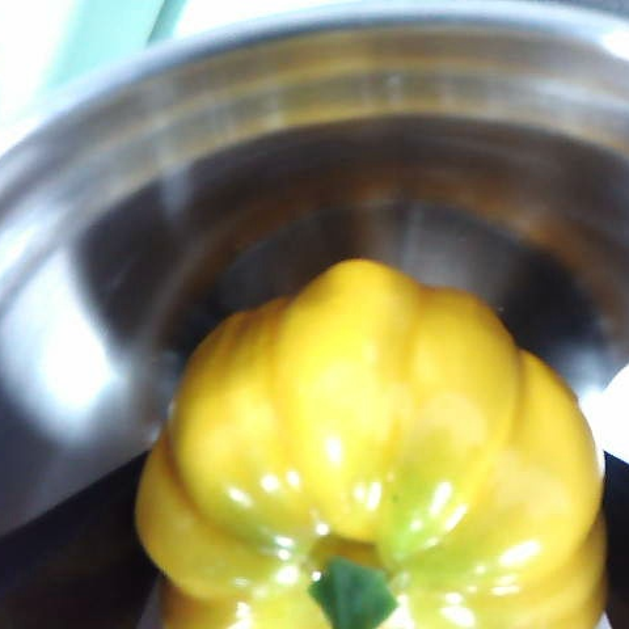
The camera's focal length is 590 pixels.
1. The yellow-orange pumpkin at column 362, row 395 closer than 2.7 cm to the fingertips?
No
